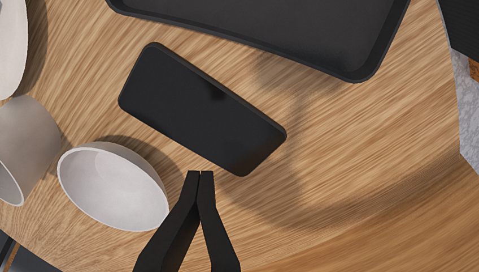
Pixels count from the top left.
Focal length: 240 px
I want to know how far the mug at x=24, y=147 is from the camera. 0.162 m
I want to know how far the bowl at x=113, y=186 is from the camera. 0.255 m
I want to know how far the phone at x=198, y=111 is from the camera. 0.195 m
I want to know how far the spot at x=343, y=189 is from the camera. 0.266 m
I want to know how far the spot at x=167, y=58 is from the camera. 0.168 m
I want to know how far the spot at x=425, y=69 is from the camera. 0.175 m
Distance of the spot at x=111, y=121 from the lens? 0.208 m
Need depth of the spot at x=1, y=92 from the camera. 0.161 m
